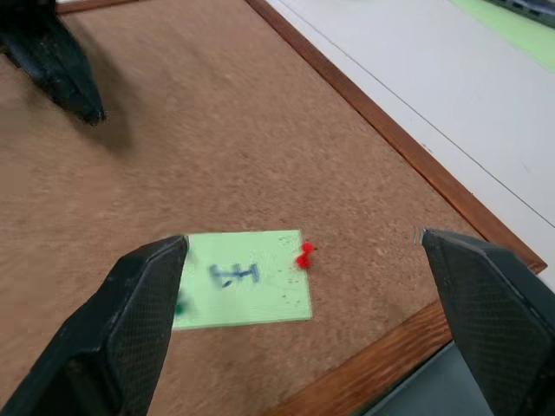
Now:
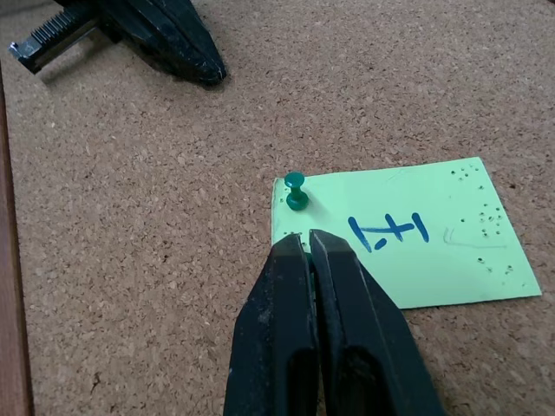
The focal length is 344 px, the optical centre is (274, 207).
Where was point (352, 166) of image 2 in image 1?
[221, 229]
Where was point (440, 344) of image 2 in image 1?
[252, 345]
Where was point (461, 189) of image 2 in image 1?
[283, 250]
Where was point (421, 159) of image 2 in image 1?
[265, 227]
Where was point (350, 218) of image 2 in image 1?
[213, 265]
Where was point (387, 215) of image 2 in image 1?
[236, 264]
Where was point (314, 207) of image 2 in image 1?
[191, 257]
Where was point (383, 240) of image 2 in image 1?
[230, 281]
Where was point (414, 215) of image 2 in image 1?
[253, 265]
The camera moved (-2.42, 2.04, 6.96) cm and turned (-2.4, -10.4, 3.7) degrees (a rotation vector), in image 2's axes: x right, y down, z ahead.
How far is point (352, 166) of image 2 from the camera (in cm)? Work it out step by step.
In image 1: (221, 229)
Lens distortion: small
Without the rotation = (221, 229) rotated by (2.4, 10.4, -3.7) degrees = (285, 216)
Disparity in x = 285 - 352 = -67 px
Pixels from centre = 285 - 274 = 11 px
Depth = (focal length * move right - pixels from centre * move ahead) / disparity = (344 * (-2.42) - 11 * 6.96) / (-67) = (-832.48 - 76.56) / (-67) = -909.04 / (-67) = 13.6 cm
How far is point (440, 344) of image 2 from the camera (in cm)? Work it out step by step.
In image 1: (252, 345)
Lens distortion: small
Without the rotation = (252, 345) rotated by (2.4, 10.4, -3.7) degrees = (323, 329)
Disparity in x = 323 - 440 = -117 px
Pixels from centre = 323 - 274 = 49 px
Depth = (focal length * move right - pixels from centre * move ahead) / disparity = (344 * (-2.42) - 49 * 6.96) / (-117) = (-832.48 - 341.04) / (-117) = -1173.52 / (-117) = 10.0 cm
